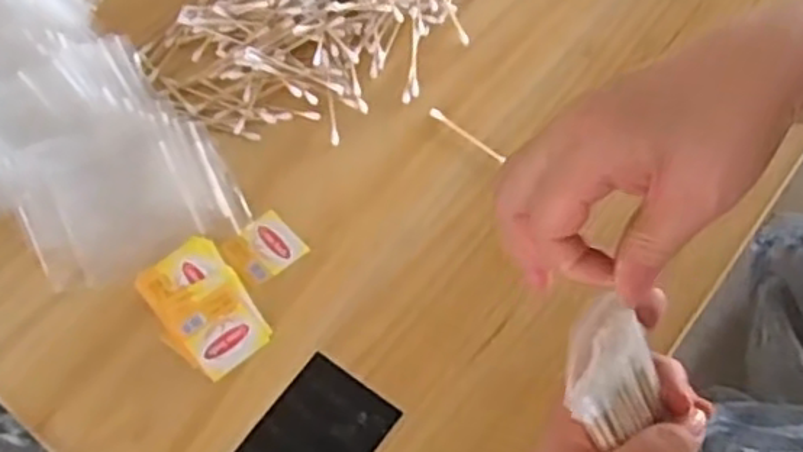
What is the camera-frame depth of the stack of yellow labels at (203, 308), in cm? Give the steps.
Edges: (165, 256), (241, 363)
True size parallel to the image plane ≈ 7.7 cm
Size in pixels = sqrt((241 - 165)^2 + (363 - 256)^2) = 131 px
Focal length ≈ 840 px
Distance = focal length * true size / size in pixels = 840 * 7.7 / 131 = 49.4 cm
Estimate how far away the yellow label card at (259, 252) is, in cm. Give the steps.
Edges: (235, 269), (291, 229)
True size parallel to the image plane ≈ 4.3 cm
Size in pixels = sqrt((291 - 235)^2 + (269 - 229)^2) = 69 px
Distance = focal length * true size / size in pixels = 840 * 4.3 / 69 = 52.3 cm
